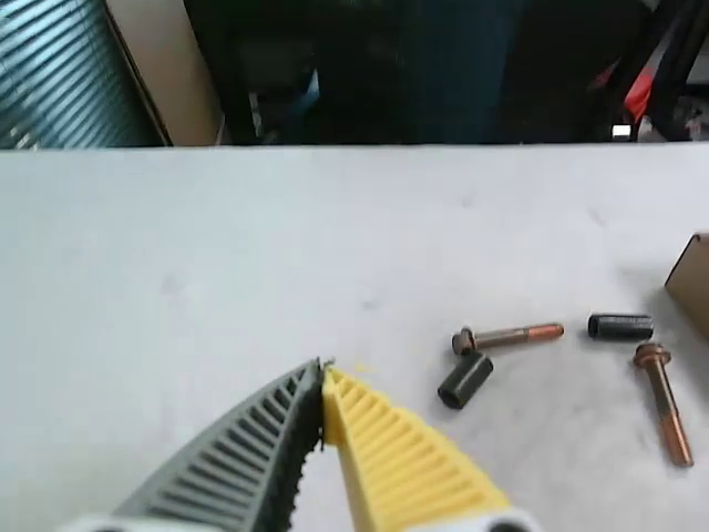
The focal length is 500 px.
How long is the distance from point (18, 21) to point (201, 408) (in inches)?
26.87

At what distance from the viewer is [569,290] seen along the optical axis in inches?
13.94

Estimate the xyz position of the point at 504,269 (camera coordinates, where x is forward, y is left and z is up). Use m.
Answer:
(0.371, -0.110, -0.002)

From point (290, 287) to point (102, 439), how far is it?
14.9 centimetres

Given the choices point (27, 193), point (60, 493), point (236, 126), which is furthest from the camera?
point (236, 126)

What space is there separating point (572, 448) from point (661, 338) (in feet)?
0.361

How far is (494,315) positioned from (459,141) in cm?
25.5

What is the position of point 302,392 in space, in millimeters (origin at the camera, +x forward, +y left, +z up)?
(113, 12, -28)

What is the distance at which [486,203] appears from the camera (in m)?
0.435

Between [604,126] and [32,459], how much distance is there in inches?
30.52

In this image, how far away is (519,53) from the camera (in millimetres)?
589

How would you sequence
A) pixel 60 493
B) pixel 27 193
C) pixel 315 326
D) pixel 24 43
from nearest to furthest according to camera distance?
pixel 60 493 < pixel 315 326 < pixel 27 193 < pixel 24 43

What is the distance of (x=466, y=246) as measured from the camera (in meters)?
0.391

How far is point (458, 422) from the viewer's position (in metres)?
0.279

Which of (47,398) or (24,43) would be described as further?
(24,43)

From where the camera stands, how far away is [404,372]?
0.997ft

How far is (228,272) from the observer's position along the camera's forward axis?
1.230ft

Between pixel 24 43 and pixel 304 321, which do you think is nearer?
pixel 304 321

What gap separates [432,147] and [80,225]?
0.333m

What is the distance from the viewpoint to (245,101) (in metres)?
1.445

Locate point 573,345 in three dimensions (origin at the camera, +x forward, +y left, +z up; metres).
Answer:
(0.319, -0.138, -0.050)

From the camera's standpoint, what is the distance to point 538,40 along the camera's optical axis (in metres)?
0.576

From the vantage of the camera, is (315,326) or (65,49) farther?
(65,49)
